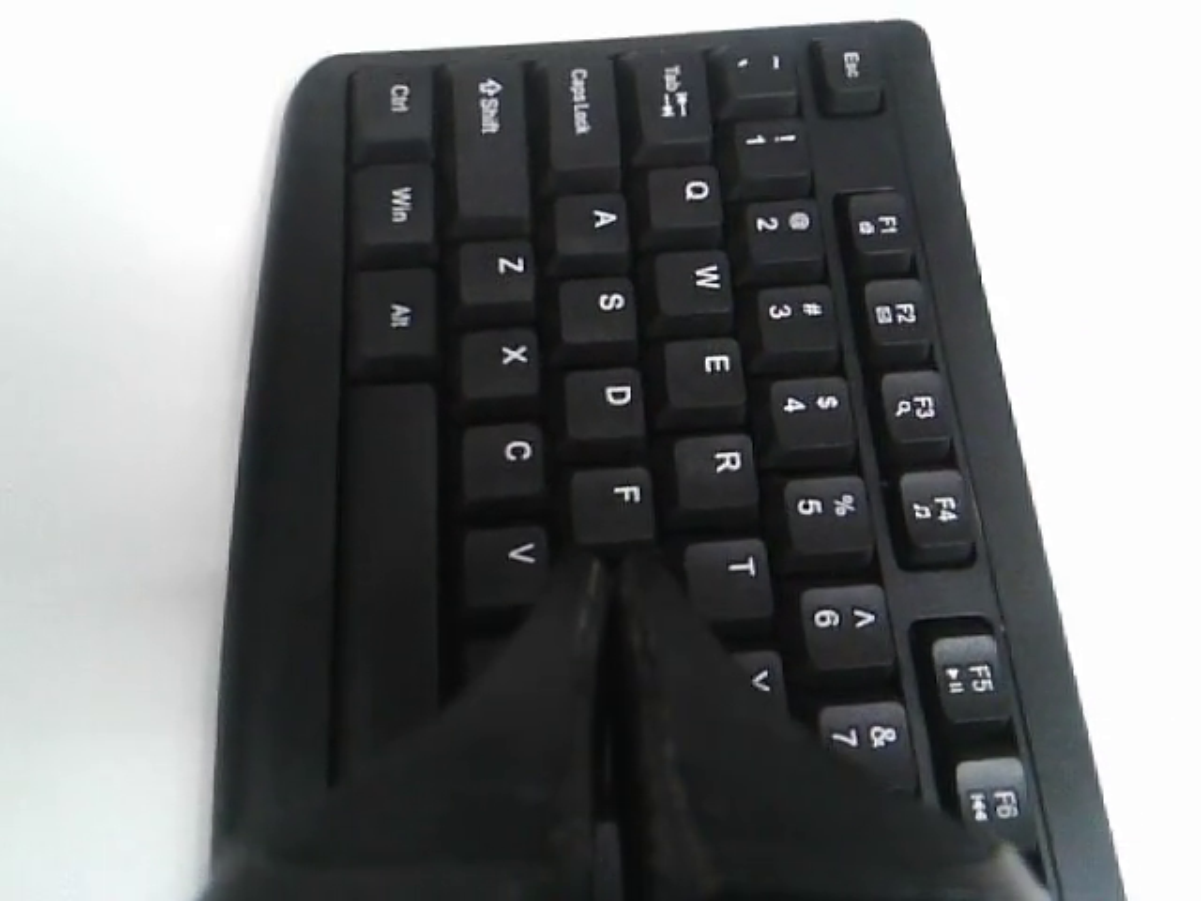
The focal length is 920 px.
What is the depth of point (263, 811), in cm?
15.0
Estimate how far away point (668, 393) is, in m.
0.169
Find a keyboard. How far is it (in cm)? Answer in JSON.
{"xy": [603, 295], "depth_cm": 17.6}
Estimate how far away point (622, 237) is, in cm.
18.0
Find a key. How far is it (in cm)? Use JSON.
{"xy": [490, 154], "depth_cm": 18.6}
